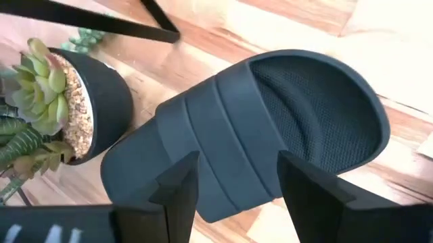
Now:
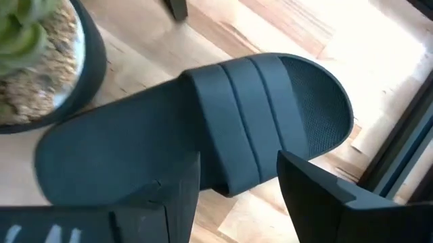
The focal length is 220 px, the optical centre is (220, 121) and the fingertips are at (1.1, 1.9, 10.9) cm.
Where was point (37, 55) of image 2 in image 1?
[66, 117]
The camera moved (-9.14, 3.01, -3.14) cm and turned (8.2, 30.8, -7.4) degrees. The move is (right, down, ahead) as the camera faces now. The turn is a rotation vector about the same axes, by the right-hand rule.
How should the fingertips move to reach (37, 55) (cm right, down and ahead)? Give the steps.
In image 1: (66, 117)
Lens distortion: small
Corrected for the turn = (66, 117) rotated by (-8.2, -30.8, 7.4) degrees = (-267, 109)
Shift in x = -267 − 37 = -304 px
Pixels from centre = -267 − 220 = -487 px
Depth = (focal length × move right − pixels from centre × move ahead) ÷ shift = (220 × (-9.14) − (-487) × (-3.14)) ÷ (-304) = (-2010.8 − 1529.18) ÷ (-304) = -3539.98 ÷ (-304) = 11.6 cm
Right of the camera ≈ -9.8 cm
Down from the camera ≈ -3.5 cm
From the fingertips = (right, down, depth) − fingertips = (-9.8, -3.5, 11.6) − (1.1, 1.9, 10.9) = (-10.9, -5.4, 0.7) cm
Between the fingers? no
